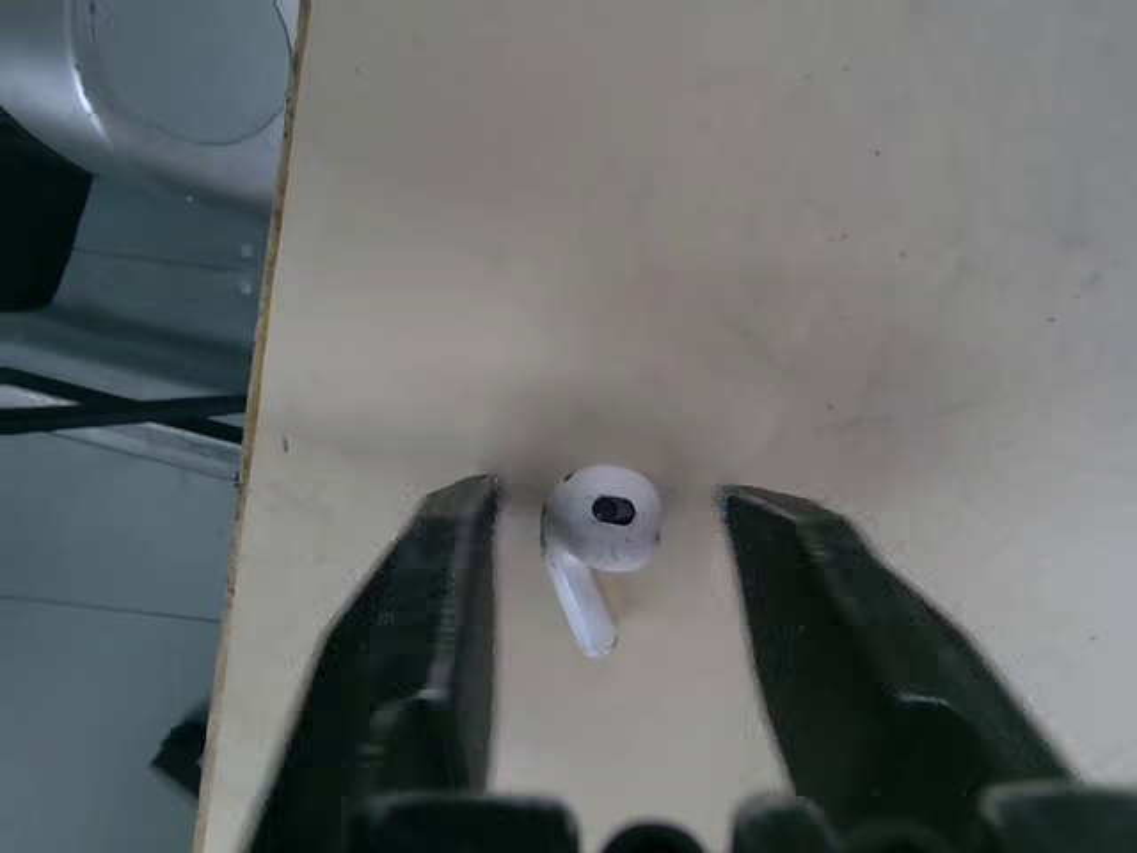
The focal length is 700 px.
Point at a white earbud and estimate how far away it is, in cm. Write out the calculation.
Pixel: (601, 514)
Edge pixels: (601, 466), (601, 654)
Apparent size = 654 - 466 = 188 px
True size ≈ 2.8 cm
Depth = focal length * true size / apparent size = 700 * 2.8 / 188 = 10.4 cm
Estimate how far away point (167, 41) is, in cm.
18.0
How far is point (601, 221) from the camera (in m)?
0.088
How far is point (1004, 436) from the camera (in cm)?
9.4
